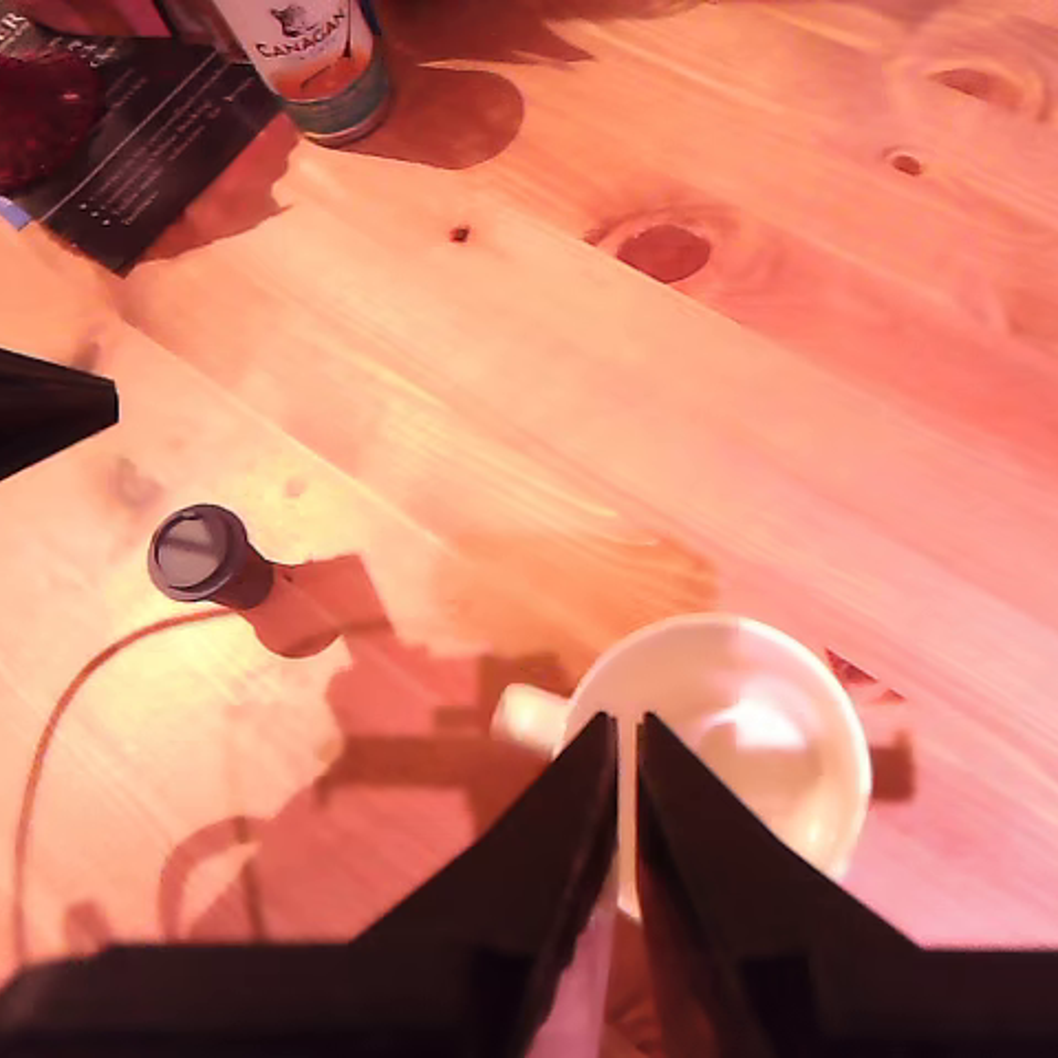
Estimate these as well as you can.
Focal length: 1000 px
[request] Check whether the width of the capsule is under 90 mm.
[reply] Yes.
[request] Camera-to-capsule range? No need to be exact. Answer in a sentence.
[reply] It's about 355 mm away.
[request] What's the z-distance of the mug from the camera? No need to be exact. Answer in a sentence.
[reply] Its depth is about 288 mm.
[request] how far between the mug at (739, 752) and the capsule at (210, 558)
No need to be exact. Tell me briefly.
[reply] Best guess: 198 mm.
